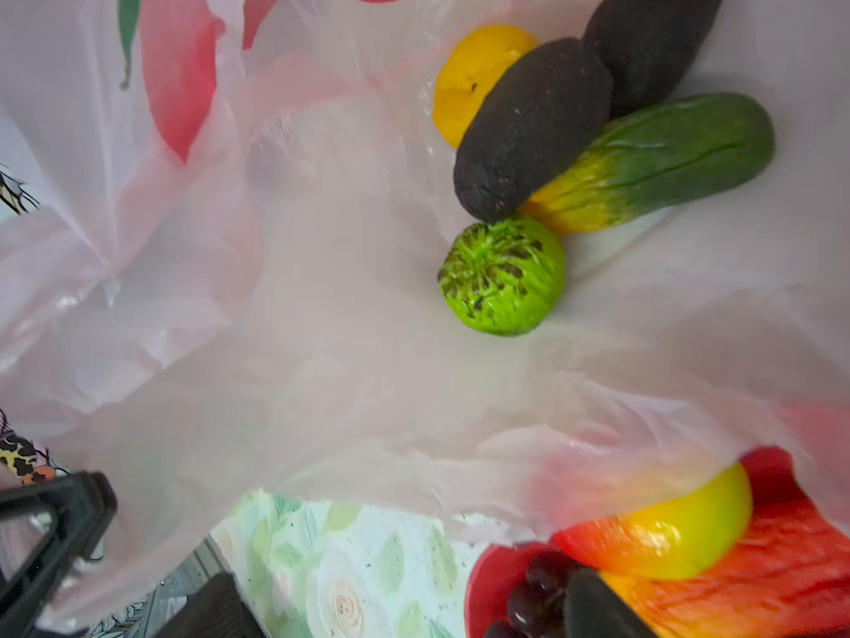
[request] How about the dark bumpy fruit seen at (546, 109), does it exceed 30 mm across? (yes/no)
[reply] yes
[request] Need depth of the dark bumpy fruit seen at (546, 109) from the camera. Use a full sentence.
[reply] Seen from the camera, the dark bumpy fruit seen at (546, 109) lies at a depth of 197 mm.
